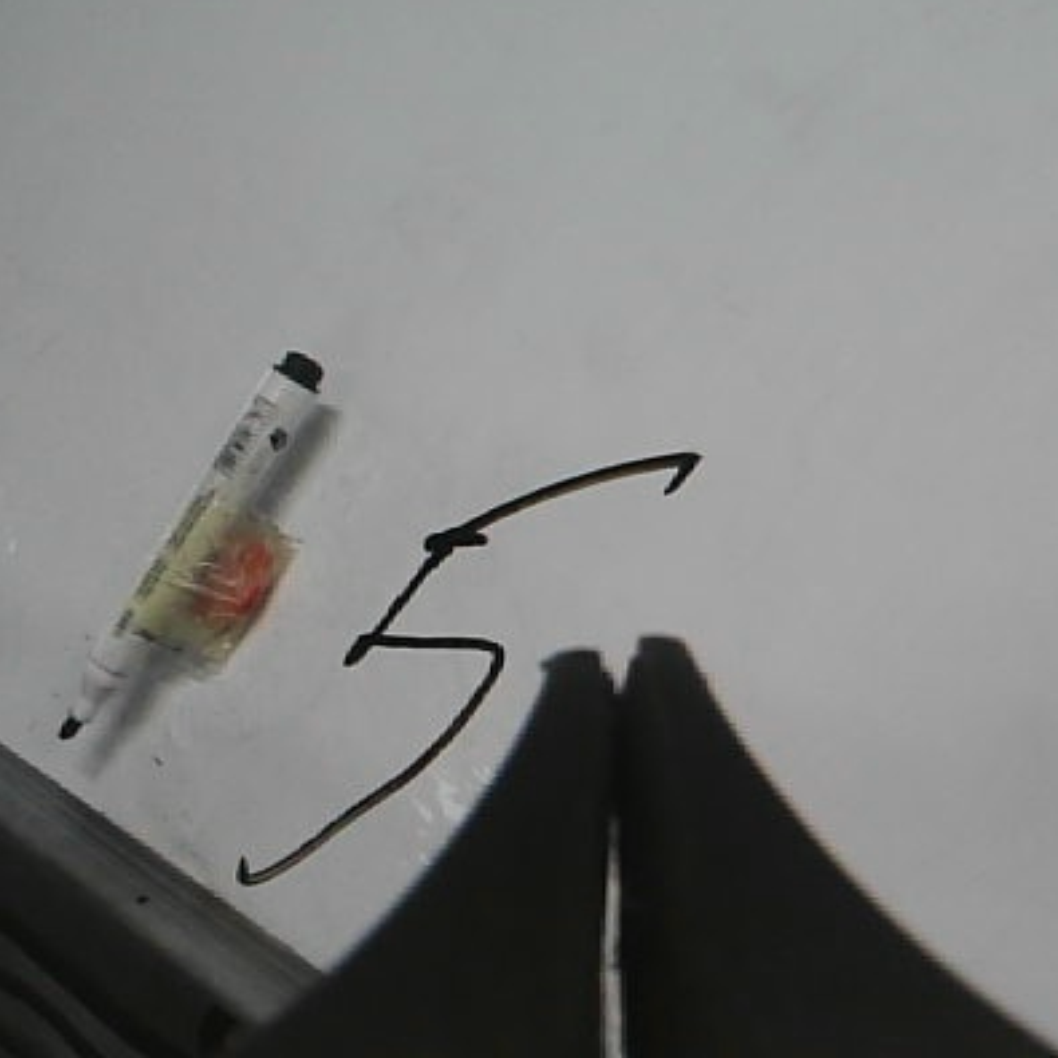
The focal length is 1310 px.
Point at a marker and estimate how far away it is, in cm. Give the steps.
Location: (279, 408)
Edge pixels: (71, 738), (311, 360)
Apparent span = sqrt((311 - 71)**2 + (738 - 360)**2) = 448 px
True span ~ 13.3 cm
Distance = focal length * true span / apparent span = 1310 * 13.3 / 448 = 38.9 cm
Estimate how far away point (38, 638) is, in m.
0.439
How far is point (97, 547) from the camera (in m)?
0.443
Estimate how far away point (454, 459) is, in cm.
37.9
